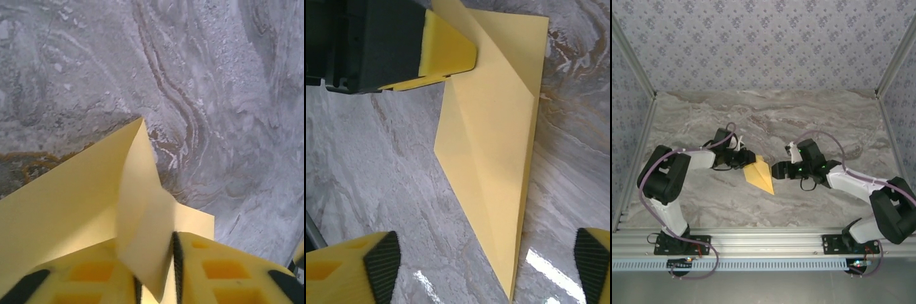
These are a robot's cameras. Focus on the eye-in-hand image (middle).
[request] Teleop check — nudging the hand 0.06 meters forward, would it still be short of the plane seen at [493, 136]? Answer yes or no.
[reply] yes
